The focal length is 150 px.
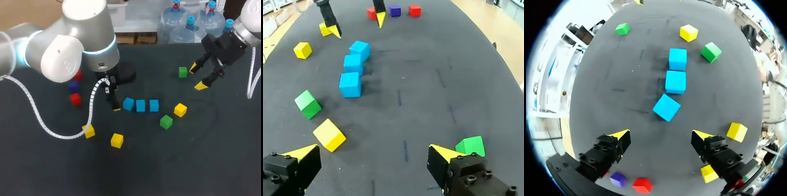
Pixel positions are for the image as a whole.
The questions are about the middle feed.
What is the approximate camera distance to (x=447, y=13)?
44.5 centimetres

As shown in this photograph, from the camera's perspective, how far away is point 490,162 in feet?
0.59

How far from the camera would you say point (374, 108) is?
0.24 m

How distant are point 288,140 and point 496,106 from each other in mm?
376

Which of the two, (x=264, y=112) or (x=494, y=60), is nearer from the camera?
(x=264, y=112)

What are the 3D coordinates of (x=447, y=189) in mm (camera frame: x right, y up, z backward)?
(32, -52, -71)

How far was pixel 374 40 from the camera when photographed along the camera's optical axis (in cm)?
34.0

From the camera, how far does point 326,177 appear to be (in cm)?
17.1

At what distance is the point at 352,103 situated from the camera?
0.24m

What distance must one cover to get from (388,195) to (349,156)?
3.00 inches

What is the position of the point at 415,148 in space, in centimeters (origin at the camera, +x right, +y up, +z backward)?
(3.1, -7.0, -20.0)

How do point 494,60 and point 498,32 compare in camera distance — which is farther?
point 498,32

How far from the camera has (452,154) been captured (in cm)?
8.6

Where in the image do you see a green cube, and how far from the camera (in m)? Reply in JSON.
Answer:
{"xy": [470, 146], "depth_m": 0.169}

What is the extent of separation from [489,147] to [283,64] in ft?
1.57

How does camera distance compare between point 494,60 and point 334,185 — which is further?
point 494,60

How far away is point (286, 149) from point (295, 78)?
0.16 meters

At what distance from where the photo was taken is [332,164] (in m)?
0.18
